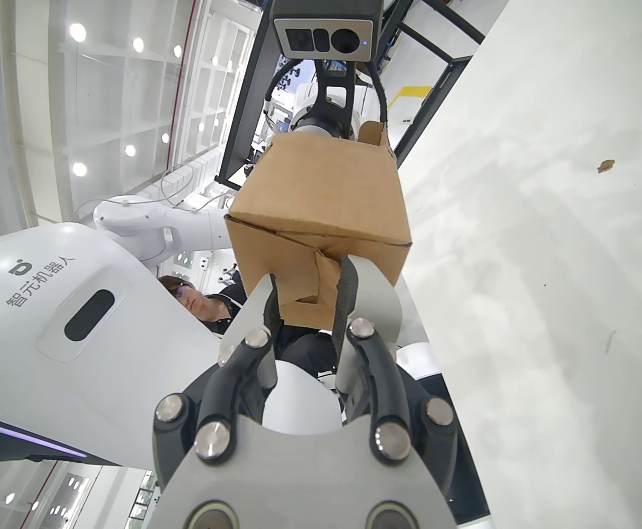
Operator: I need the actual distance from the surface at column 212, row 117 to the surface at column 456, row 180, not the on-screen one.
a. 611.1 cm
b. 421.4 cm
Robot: a
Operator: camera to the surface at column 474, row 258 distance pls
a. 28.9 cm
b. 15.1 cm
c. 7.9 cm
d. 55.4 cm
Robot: a
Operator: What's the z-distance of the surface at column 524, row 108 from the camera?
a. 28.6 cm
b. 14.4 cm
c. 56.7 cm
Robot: a
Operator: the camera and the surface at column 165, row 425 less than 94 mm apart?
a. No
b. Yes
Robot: b
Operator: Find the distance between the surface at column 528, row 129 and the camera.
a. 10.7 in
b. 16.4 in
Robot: a
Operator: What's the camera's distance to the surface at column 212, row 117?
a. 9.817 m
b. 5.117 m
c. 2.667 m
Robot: b
